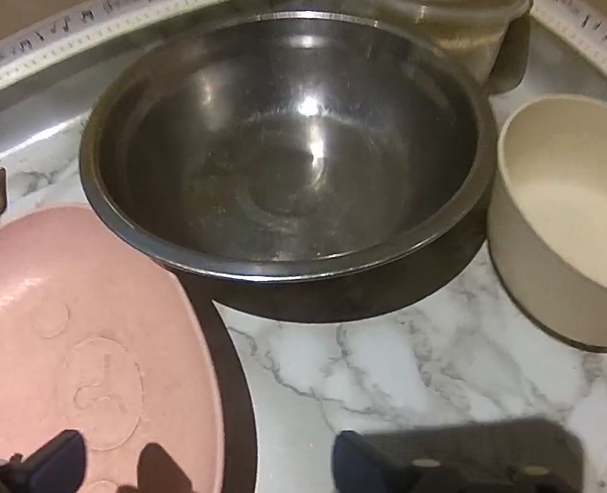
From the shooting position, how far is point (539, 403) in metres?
0.192

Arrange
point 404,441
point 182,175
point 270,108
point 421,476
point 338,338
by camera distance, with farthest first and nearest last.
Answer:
point 270,108 → point 182,175 → point 338,338 → point 404,441 → point 421,476

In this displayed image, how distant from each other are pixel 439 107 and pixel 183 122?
137 millimetres

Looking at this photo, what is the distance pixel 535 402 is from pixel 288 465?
4.22 inches

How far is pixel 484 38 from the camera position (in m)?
0.271

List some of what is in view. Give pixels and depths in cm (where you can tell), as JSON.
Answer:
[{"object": "clear container", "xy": [439, 13]}, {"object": "marble table", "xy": [427, 353], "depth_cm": 20.9}, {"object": "cream bowl", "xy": [596, 225], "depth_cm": 24.3}, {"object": "big steel bowl", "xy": [289, 148], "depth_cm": 28.4}]

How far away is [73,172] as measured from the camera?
29.2 cm

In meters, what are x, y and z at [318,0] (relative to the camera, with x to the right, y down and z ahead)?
(0.017, -0.176, 0.333)

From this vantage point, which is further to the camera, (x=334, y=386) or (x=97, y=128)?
(x=97, y=128)

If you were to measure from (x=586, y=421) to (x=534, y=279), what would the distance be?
67 mm

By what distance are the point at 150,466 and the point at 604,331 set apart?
0.633 ft

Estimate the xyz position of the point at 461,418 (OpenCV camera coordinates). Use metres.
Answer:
(0.066, 0.066, 0.191)

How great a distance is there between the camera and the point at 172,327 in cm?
19.8

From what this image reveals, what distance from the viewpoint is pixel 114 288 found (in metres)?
0.222

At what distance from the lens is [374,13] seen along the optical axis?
0.272 m

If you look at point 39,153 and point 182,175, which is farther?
point 39,153

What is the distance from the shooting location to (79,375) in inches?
8.20

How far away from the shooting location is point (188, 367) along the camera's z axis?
188 mm
